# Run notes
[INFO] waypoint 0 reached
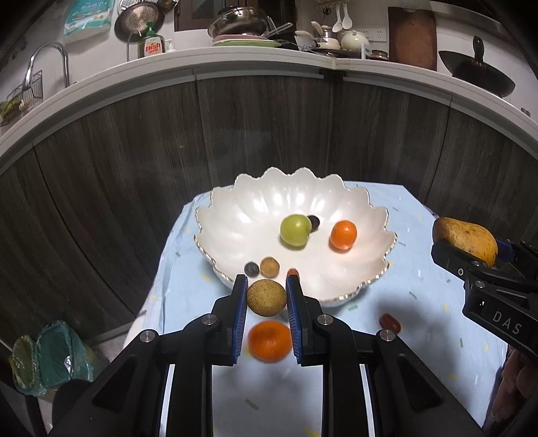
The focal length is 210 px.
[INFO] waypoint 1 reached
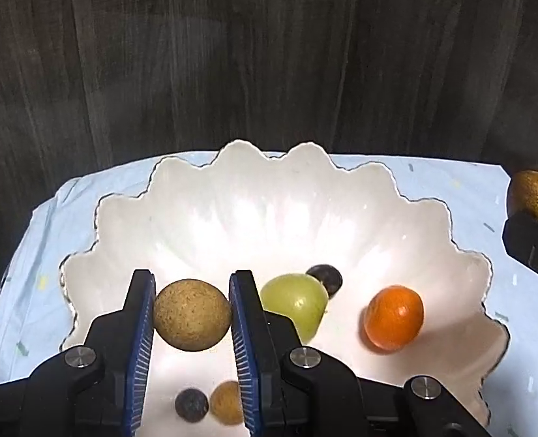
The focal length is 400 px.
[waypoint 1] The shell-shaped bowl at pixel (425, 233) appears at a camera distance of 30.6cm.
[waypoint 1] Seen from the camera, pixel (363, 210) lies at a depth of 33.3cm.
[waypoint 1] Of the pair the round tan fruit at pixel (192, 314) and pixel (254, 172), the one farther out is pixel (254, 172).
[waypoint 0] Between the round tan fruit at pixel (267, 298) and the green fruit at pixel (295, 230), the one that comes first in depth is the round tan fruit.
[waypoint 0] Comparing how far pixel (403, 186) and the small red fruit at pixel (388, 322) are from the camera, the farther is pixel (403, 186).
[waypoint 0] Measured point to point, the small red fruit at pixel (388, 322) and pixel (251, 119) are 51.1cm apart.
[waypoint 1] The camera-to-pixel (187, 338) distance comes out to 10.5cm.
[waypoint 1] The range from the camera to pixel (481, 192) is 43.1cm.
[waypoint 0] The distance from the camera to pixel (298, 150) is 61.6cm.
